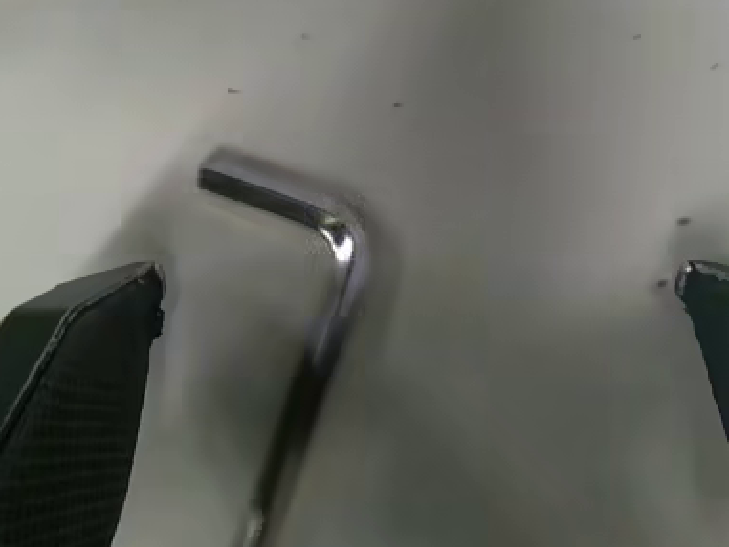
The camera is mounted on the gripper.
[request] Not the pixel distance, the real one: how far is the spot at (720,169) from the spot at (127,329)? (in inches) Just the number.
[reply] 3.3
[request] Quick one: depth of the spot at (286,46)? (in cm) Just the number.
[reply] 11.3
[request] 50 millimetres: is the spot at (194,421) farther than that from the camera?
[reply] Yep
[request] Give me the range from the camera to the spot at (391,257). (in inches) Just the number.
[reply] 4.2
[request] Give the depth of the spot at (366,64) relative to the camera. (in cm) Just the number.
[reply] 11.2
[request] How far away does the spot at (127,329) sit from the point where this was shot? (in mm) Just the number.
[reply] 87
